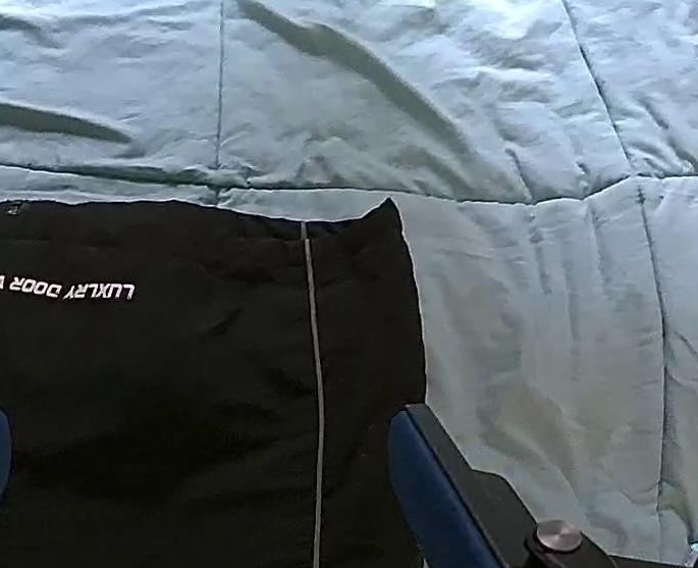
The photo places point <641, 184> at a depth of 48.2 centimetres.
The Euclidean distance from point <498, 376> to point <79, 461> measures 28.4 centimetres.
The distance between the camera and point <583, 394> comes out to 43.7 centimetres.
Comparing point <79, 461> and point <498, 376>, the more distant object is point <498, 376>.
Point <255, 431> has a depth from the camera of 33.9 centimetres.
The distance from the camera to point <272, 265> exceeds that to point <64, 446> by 8.2 centimetres.
